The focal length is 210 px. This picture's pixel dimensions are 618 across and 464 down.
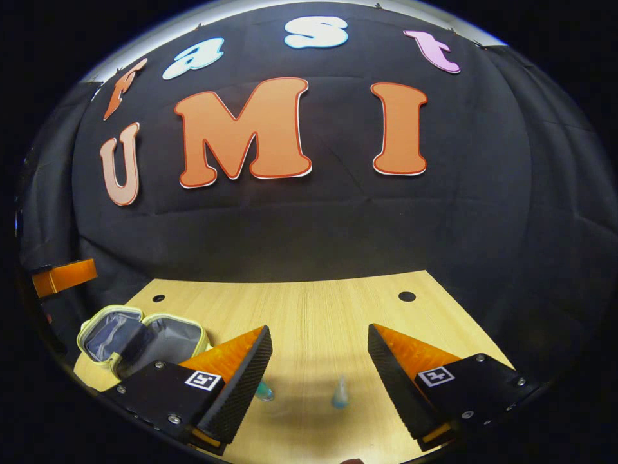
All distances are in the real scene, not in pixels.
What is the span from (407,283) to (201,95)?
0.860 metres

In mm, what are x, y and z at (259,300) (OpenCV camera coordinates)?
(-146, 228, 569)

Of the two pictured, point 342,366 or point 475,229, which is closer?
point 342,366

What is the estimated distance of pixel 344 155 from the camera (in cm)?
47.0

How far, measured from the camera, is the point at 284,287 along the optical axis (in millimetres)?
630

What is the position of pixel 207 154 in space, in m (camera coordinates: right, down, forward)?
(-0.260, -0.227, 0.452)

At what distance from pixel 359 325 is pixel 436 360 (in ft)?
1.323

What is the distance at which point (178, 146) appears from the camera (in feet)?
1.445

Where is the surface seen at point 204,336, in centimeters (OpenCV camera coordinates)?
(-22.0, 24.3, 34.1)

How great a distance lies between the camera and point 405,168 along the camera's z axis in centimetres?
48.4

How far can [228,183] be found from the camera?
0.495m

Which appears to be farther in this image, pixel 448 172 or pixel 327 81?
pixel 448 172

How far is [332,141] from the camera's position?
45.3 cm

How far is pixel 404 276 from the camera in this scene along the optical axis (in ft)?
2.021

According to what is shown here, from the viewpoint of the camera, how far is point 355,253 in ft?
1.964

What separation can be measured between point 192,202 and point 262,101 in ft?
1.180

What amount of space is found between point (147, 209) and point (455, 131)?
1.001 m

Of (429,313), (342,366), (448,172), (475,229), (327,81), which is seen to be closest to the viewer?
(342,366)

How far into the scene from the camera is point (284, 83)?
0.376 meters

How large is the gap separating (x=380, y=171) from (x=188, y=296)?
74.3cm

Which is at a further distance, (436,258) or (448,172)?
(436,258)

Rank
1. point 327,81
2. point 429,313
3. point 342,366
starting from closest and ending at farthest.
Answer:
point 342,366 → point 327,81 → point 429,313

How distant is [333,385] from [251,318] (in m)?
0.297
